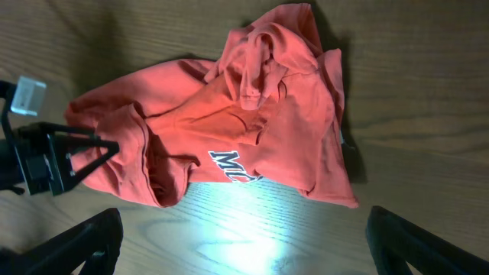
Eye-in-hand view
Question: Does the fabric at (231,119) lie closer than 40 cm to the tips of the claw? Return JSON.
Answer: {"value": true}

